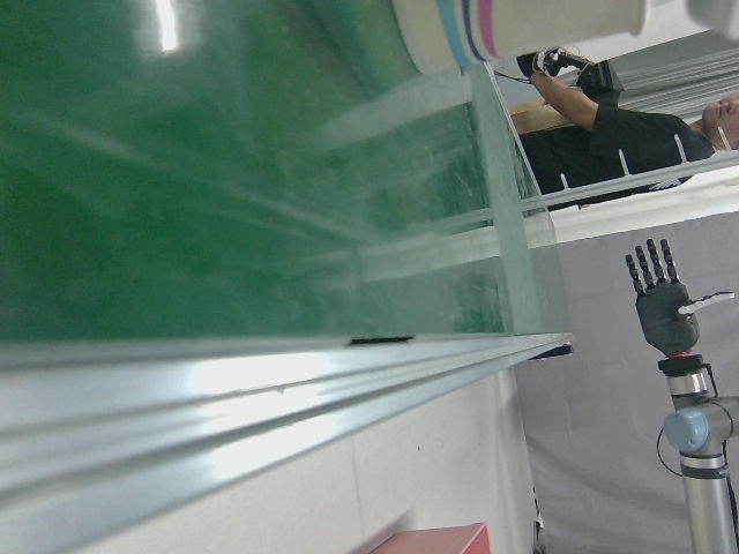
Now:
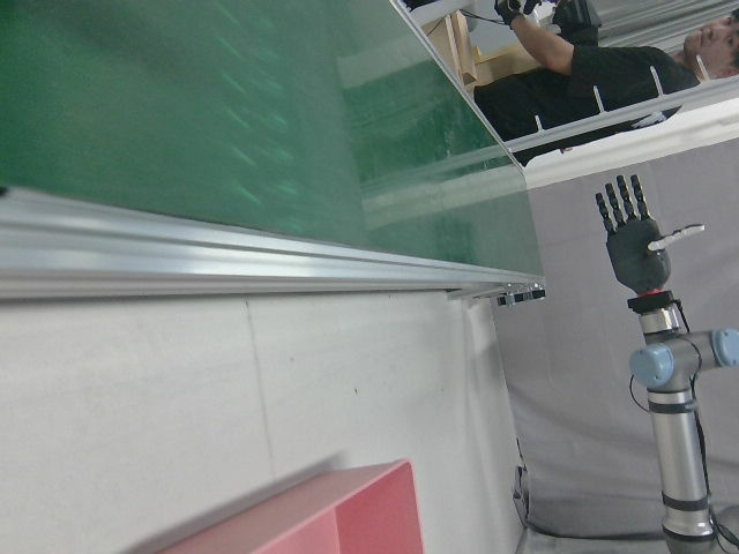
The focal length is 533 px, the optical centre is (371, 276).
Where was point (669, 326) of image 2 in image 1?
[697, 388]
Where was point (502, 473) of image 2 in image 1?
[524, 529]
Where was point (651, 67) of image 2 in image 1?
[675, 135]
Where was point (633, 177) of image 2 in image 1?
[662, 241]
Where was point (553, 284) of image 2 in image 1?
[575, 339]
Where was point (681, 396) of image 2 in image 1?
[715, 461]
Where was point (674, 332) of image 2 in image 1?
[703, 396]
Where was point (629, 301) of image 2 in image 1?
[659, 363]
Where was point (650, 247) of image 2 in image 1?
[680, 311]
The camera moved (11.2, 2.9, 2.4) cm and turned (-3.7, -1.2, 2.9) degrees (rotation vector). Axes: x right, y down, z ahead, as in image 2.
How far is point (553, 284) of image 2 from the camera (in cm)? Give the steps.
Same point in image 1: (575, 339)
Lens distortion: small
Without the rotation = (575, 339) rotated by (3.7, 1.2, -2.9) degrees = (589, 294)
Parallax in x = 589 - 553 = 36 px
Pixels from centre = 589 - 371 = 218 px
Depth = (focal length × move right - pixels from centre × move ahead) / parallax = (533 × 11.2 - 218 × 2.4) / 36 = (5969.6 - 523.2) / 36 = 5446.4 / 36 = 151.3 cm
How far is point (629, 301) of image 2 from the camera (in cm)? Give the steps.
Same point in image 1: (659, 363)
Lens distortion: small
Without the rotation = (659, 363) rotated by (3.7, 1.2, -2.9) degrees = (675, 314)
Parallax in x = 675 - 629 = 46 px
Pixels from centre = 675 - 371 = 304 px
Depth = (focal length × move right - pixels from centre × move ahead) / parallax = (533 × 11.2 - 304 × 2.4) / 46 = (5969.6 - 729.6) / 46 = 5240 / 46 = 113.9 cm
